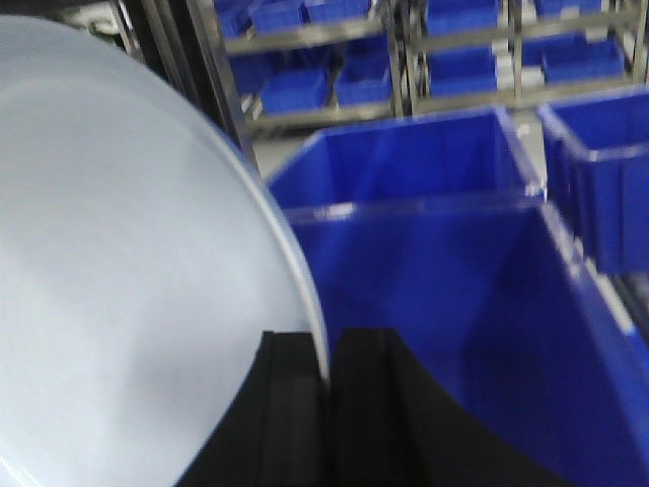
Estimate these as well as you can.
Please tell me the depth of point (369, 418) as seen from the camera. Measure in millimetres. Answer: ~88mm
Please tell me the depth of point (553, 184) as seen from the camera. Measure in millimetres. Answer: ~769mm
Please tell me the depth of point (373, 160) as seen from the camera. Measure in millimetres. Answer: ~982mm
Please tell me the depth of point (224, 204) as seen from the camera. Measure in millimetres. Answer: ~129mm
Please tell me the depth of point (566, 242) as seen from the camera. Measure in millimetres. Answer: ~392mm
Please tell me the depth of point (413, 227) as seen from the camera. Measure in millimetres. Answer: ~505mm
